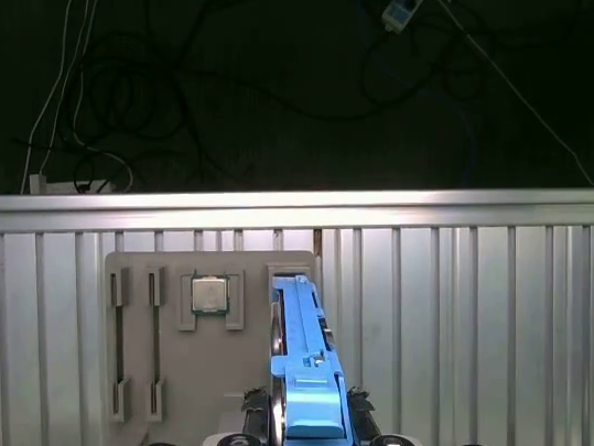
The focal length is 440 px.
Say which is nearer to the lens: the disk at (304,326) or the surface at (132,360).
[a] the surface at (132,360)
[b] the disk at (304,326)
[b] the disk at (304,326)
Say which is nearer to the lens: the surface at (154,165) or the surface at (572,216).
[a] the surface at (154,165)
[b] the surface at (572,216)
[b] the surface at (572,216)
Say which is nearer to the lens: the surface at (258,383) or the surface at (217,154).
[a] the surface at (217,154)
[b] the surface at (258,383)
[b] the surface at (258,383)
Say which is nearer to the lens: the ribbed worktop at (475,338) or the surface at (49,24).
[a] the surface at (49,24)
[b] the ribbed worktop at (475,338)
[b] the ribbed worktop at (475,338)
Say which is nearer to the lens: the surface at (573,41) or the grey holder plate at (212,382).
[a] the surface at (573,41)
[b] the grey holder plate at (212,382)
[b] the grey holder plate at (212,382)
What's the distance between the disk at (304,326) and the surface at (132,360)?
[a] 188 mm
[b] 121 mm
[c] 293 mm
[c] 293 mm
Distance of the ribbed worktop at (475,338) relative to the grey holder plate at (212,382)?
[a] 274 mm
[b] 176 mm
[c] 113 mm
[a] 274 mm
